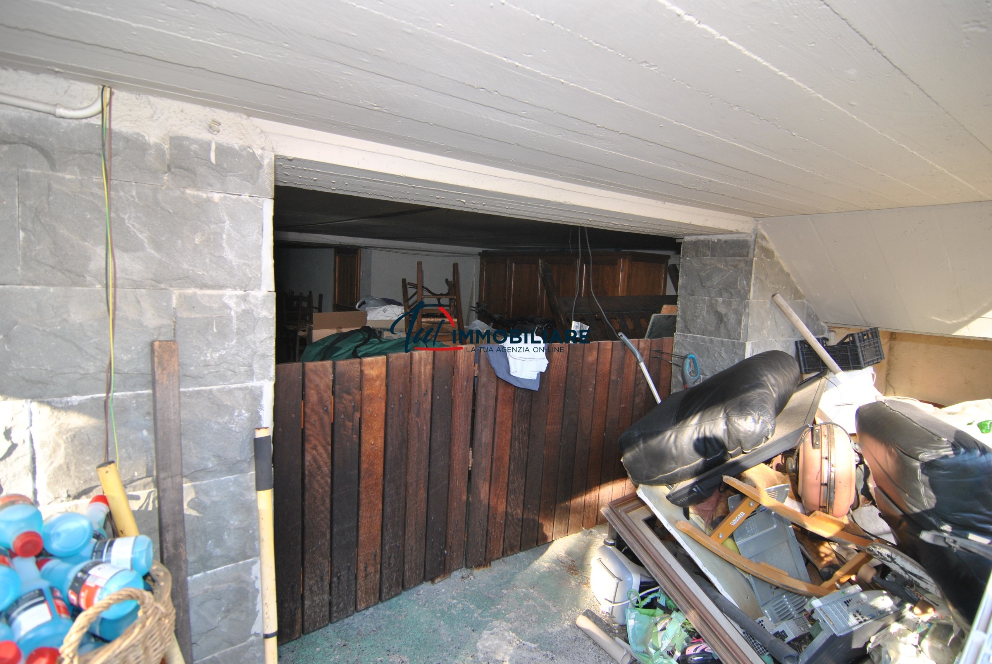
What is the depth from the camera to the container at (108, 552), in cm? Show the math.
Opposite edges: (64, 557), (147, 573)
Physical span parallel to the image plane: about 19.3 cm
Apparent span = sqrt((147 - 64)^2 + (573 - 557)^2) = 85 px
Focal length: about 500 px
Distance = focal length * physical span / apparent span = 500 * 19.3 / 85 = 113.5 cm
